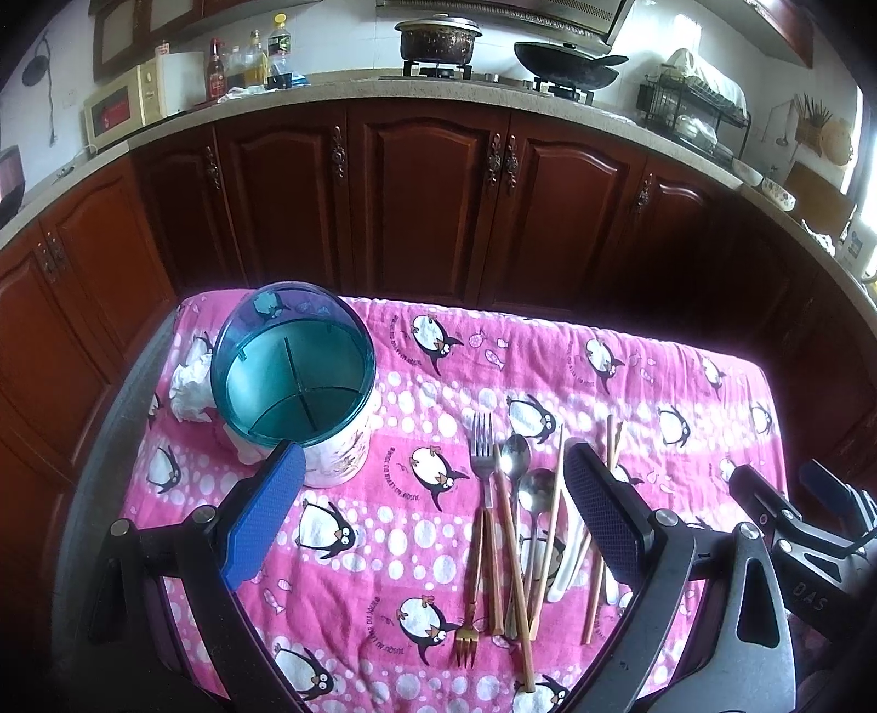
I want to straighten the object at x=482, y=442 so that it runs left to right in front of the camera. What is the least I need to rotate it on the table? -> ~90°
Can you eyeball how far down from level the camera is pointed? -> ~47°
